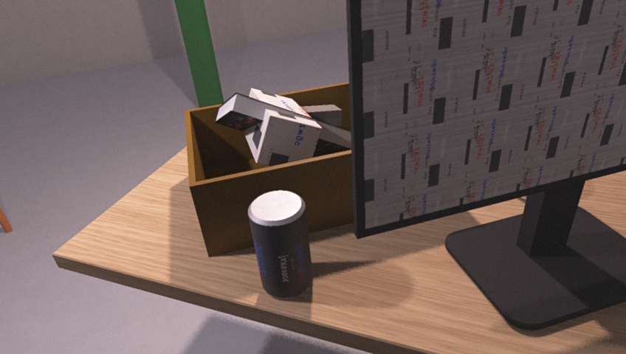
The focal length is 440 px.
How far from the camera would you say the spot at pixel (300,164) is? roughly 58.0 cm
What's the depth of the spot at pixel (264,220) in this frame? roughly 47.8 cm
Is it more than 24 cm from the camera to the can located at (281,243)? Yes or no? yes
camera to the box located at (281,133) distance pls roughly 59.8 cm
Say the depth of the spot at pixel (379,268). roughly 57.1 cm
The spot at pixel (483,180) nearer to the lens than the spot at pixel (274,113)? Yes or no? yes
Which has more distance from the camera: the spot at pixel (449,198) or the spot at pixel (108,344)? the spot at pixel (108,344)
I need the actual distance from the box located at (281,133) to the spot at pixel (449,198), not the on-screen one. roughly 25.1 cm
